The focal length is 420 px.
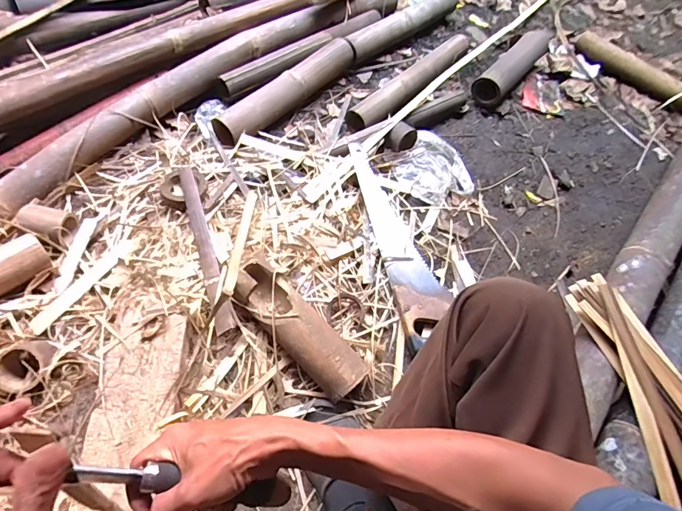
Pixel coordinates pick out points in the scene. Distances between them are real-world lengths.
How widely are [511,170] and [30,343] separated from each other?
3.543ft

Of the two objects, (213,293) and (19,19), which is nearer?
(213,293)

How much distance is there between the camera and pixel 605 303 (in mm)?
672

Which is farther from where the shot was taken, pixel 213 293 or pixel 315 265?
pixel 315 265

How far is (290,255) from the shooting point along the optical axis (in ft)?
2.64

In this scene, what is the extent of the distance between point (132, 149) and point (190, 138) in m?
0.13

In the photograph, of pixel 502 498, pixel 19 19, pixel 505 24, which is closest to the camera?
pixel 502 498

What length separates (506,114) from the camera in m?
1.16

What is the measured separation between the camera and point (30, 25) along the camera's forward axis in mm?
971

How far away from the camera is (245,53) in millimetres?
1072

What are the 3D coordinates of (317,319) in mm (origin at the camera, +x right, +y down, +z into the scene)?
(-41, 111, 723)

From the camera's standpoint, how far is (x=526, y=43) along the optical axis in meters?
1.23

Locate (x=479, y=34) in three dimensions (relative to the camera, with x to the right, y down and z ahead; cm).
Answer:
(44.2, -70.8, 133.2)

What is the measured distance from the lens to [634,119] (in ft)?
4.04

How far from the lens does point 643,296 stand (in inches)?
28.60

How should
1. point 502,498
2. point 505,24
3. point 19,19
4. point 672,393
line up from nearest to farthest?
point 502,498, point 672,393, point 19,19, point 505,24

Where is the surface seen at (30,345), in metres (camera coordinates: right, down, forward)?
(-0.507, 0.148, 0.680)

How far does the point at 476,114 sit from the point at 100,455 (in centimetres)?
112.0

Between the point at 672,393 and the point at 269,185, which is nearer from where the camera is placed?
the point at 672,393

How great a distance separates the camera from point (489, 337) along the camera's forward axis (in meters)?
0.40

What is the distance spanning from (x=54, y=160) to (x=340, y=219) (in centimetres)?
59.5

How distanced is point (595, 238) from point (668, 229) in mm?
166

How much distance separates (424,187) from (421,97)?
279 millimetres
